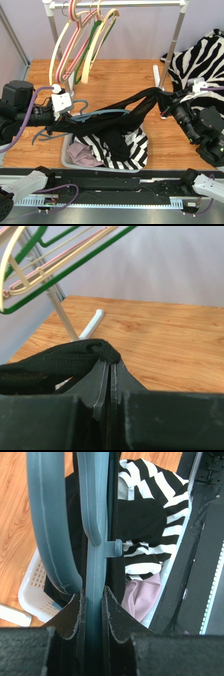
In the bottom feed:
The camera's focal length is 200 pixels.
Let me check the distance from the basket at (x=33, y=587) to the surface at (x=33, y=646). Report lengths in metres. 0.422 metres
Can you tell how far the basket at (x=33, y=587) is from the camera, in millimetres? 421 millimetres
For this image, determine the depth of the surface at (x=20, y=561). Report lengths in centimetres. 51.9 centimetres
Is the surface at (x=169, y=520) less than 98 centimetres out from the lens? yes
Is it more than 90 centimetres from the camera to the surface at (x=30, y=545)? no
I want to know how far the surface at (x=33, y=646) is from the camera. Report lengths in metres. 0.031 metres
